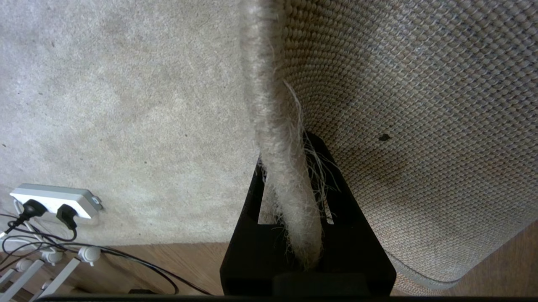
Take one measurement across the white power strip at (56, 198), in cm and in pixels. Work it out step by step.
Actual size ≈ 5.8 cm
Opposite edges: (54, 213), (58, 186)
Size in pixels = √((58 − 54)² + (213 − 186)²) = 27 px
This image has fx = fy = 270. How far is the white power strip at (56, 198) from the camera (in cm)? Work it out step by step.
Distance from the camera = focal length × actual size / size in pixels = 270 × 5.8 / 27 = 58.0 cm
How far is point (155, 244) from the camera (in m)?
0.638
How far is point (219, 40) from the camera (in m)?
0.265
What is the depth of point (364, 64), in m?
0.185
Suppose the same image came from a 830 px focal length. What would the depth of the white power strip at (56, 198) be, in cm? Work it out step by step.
Distance from the camera = focal length × actual size / size in pixels = 830 × 5.8 / 27 = 178.3 cm
